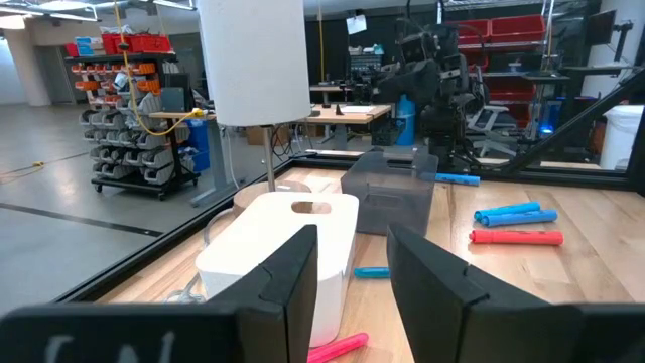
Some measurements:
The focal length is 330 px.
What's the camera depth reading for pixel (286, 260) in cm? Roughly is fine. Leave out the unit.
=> 8
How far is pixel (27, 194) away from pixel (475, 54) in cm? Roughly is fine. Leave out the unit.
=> 527
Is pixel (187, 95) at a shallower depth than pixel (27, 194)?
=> Yes.
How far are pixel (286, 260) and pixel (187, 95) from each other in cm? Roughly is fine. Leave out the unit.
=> 281
